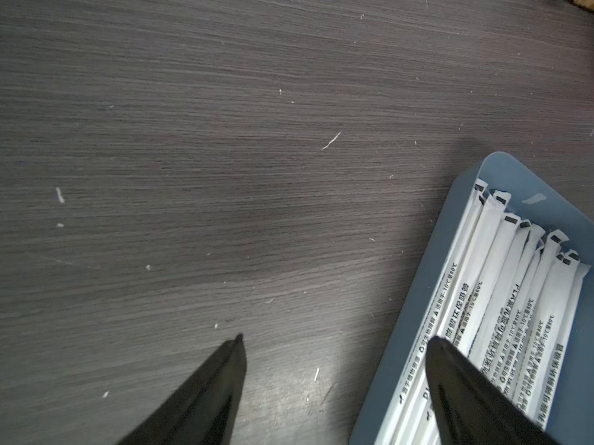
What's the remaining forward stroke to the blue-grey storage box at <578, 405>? 0.060 metres
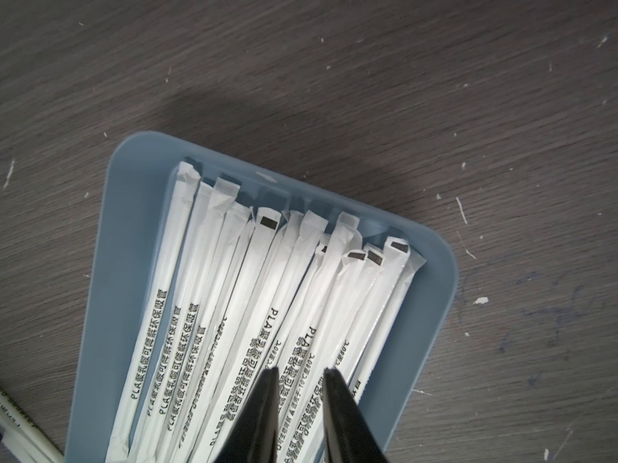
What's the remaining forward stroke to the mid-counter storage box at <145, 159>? 0.080 metres
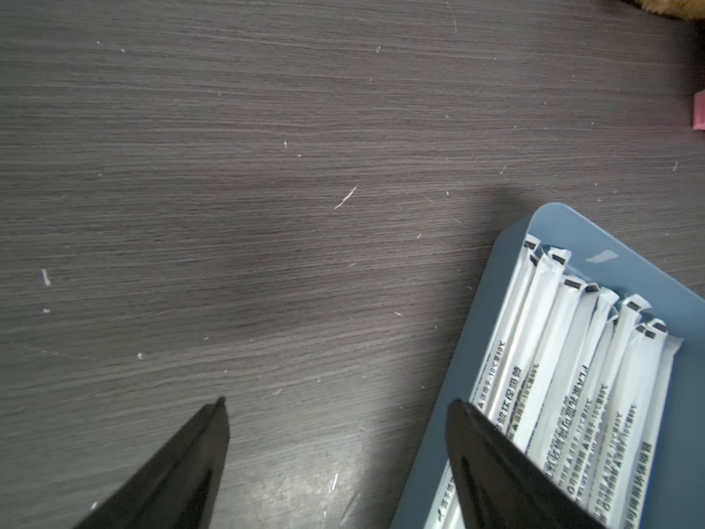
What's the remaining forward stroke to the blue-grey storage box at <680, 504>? 0.044 metres
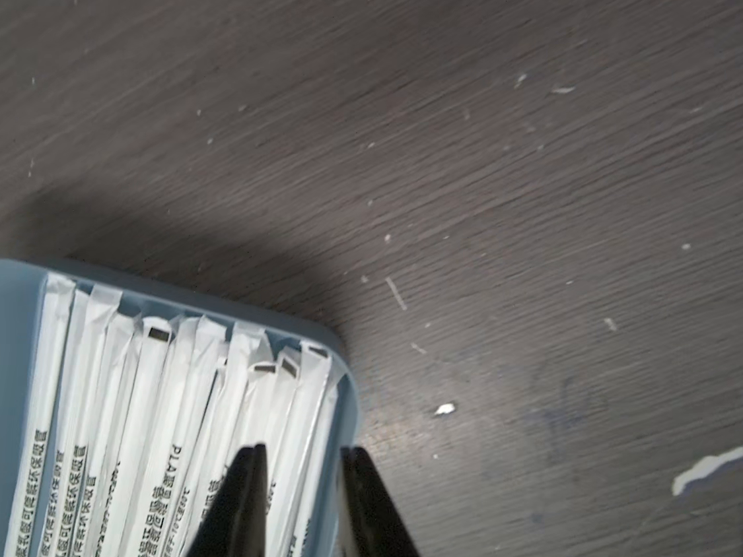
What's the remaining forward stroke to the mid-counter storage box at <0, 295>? 0.107 metres
